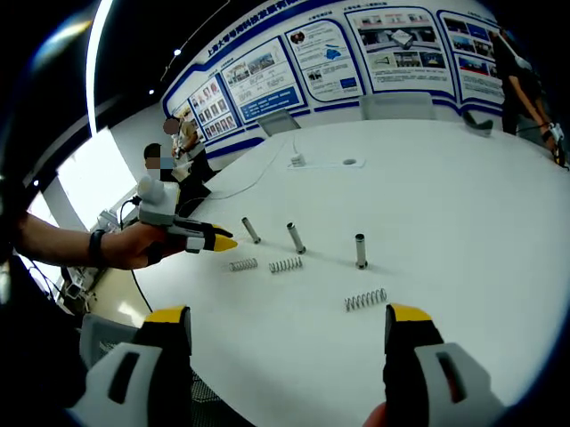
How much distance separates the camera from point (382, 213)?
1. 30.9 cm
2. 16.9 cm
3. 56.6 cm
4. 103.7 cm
1
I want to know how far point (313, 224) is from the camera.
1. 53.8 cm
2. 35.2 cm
2
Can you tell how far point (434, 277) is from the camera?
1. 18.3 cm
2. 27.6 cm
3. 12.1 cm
1
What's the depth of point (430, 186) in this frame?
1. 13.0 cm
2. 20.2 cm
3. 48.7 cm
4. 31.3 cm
4
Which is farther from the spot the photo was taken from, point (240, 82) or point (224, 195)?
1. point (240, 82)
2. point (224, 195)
1
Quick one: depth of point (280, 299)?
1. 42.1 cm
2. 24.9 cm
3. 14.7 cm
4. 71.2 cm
2
